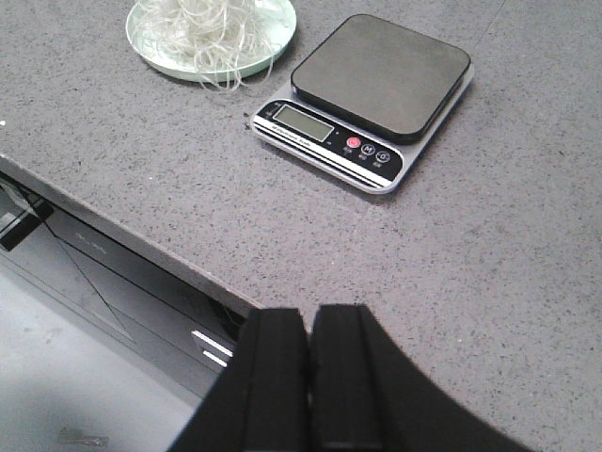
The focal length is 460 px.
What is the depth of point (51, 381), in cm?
115.5
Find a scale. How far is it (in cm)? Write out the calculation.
Pixel: (358, 110)
Edge pixels: (308, 56), (427, 140)
Size in the image = √((427 - 308)² + (140 - 56)²) = 146 px
Actual size ≈ 14.1 cm
Distance = focal length × actual size / size in the image = 460 × 14.1 / 146 = 44.4 cm
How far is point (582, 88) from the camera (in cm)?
49.0
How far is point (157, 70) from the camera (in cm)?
49.0
